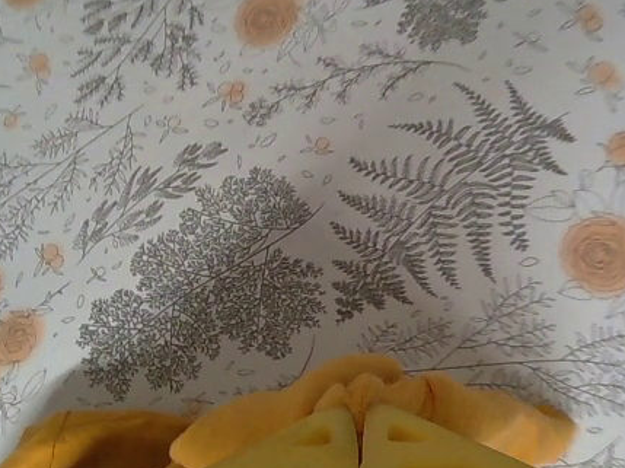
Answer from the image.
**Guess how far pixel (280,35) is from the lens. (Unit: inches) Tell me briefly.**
The estimated depth of pixel (280,35) from the camera is 13.5 inches.

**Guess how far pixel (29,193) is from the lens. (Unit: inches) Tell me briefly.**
The estimated depth of pixel (29,193) from the camera is 14.3 inches.

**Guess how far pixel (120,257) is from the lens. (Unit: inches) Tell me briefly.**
The estimated depth of pixel (120,257) from the camera is 13.3 inches.

